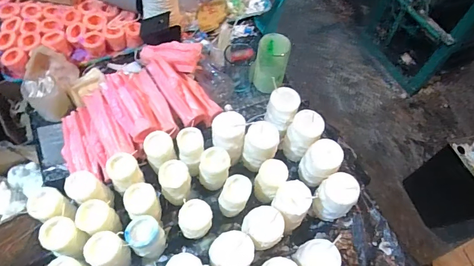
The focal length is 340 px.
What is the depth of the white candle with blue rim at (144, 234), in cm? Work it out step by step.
Edge pixels: (145, 215), (145, 258)
Actual size ≈ 7.2 cm
Apparent size = 258 - 215 = 43 px
Depth = focal length · actual size / apparent size = 340 · 7.2 / 43 = 56.9 cm
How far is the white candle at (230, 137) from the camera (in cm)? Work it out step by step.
Edge pixels: (232, 110), (232, 165)
Actual size ≈ 10.6 cm
Apparent size = 165 - 110 = 55 px
Depth = focal length · actual size / apparent size = 340 · 10.6 / 55 = 65.5 cm
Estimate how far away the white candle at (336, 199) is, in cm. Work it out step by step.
Edge pixels: (336, 172), (336, 219)
Actual size ≈ 8.5 cm
Apparent size = 219 - 172 = 47 px
Depth = focal length · actual size / apparent size = 340 · 8.5 / 47 = 61.5 cm
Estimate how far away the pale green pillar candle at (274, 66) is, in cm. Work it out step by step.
Edge pixels: (277, 33), (265, 93)
Actual size ≈ 13.8 cm
Apparent size = √((277 - 265)² + (93 - 33)²) = 61 px
Depth = focal length · actual size / apparent size = 340 · 13.8 / 61 = 76.9 cm
